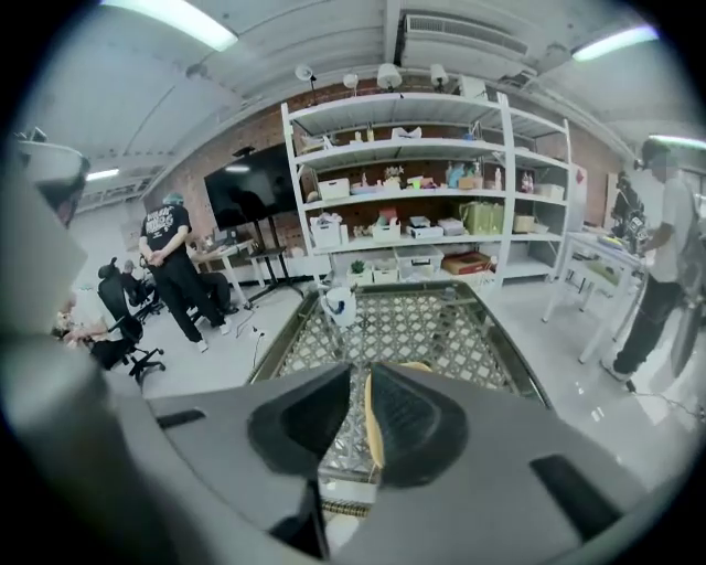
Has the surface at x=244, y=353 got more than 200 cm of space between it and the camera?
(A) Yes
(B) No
B

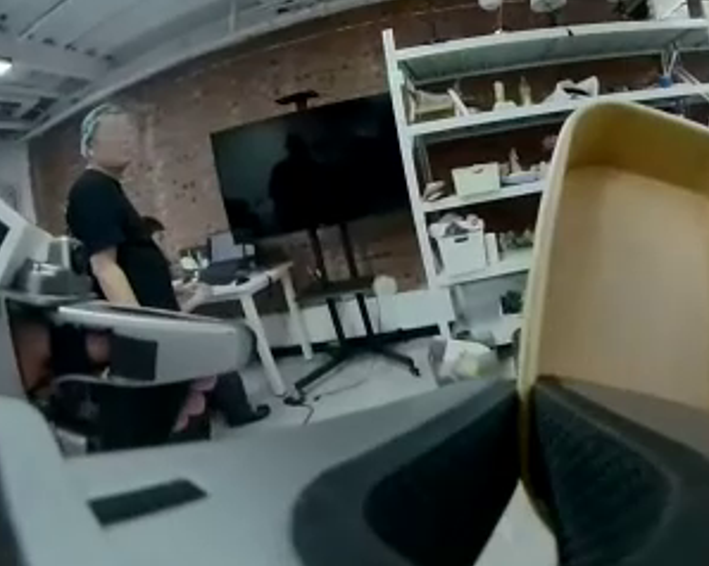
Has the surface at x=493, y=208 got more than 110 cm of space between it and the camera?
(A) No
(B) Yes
B

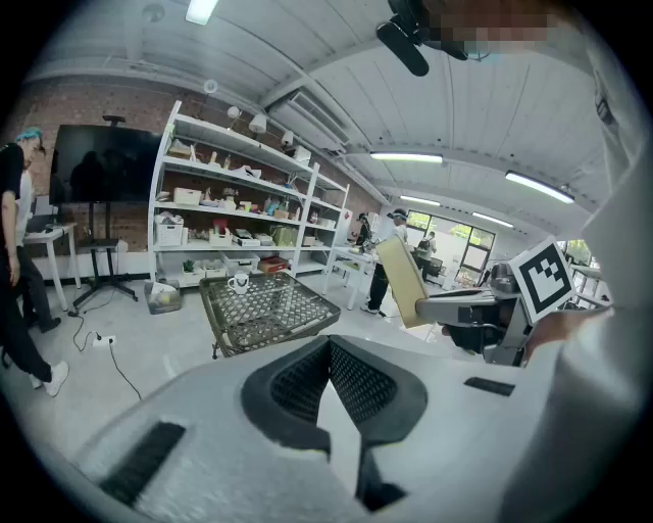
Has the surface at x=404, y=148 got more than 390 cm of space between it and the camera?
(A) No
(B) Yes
A

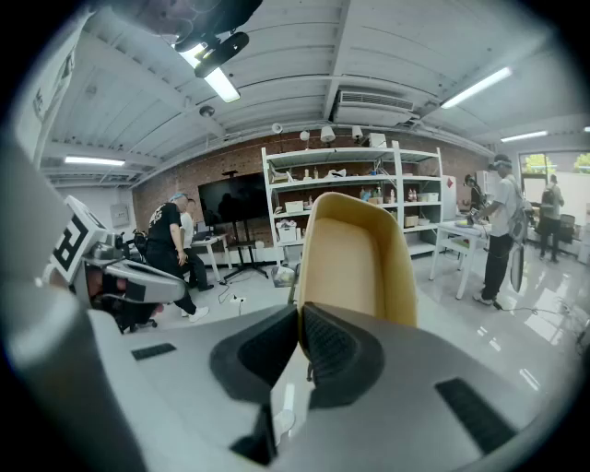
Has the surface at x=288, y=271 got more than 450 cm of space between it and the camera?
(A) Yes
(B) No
B

